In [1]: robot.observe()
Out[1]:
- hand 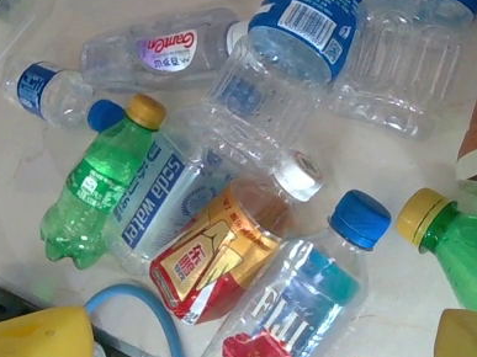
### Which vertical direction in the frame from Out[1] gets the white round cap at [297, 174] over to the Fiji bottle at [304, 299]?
Down.

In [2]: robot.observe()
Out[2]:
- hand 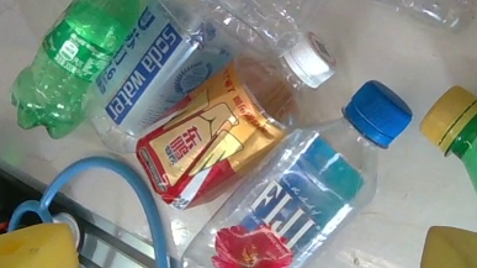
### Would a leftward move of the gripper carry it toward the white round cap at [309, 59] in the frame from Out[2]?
No.

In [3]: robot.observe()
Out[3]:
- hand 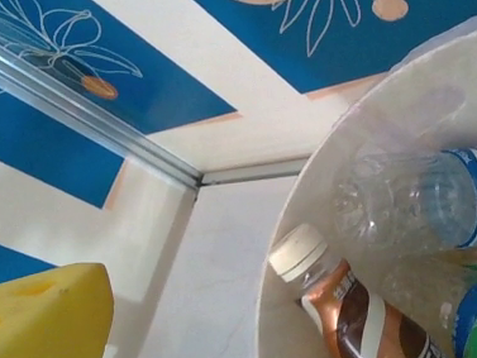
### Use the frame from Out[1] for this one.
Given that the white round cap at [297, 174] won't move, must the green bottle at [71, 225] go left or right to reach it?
Right.

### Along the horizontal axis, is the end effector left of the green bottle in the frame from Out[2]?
No.

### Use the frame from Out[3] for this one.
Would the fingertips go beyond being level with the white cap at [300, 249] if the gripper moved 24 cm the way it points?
Yes.

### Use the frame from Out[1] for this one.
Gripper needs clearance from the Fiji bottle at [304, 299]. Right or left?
Left.

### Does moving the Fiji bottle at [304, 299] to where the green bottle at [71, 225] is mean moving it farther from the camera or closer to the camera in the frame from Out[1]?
Farther.

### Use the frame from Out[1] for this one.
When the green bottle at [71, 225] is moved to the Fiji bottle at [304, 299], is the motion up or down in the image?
Down.

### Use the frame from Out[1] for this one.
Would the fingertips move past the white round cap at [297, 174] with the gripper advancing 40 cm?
Yes.

